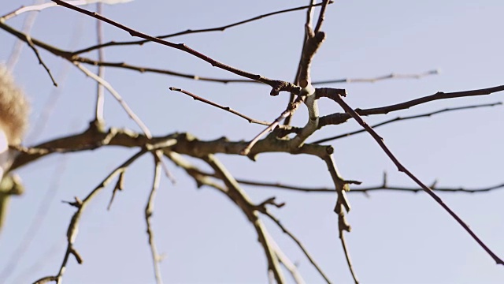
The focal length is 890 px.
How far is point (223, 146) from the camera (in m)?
1.742
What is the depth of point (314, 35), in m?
1.071
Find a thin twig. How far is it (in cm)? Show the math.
Pixel: (405, 119)
Edges: (313, 141), (499, 102)
Apparent span = √((499 - 313)² + (141 - 102)²) = 190 px
Physical span ≈ 30.0 cm
Distance = focal length · physical span / apparent span = 890 · 30.0 / 190 = 140.5 cm
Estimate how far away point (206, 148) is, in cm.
186.1
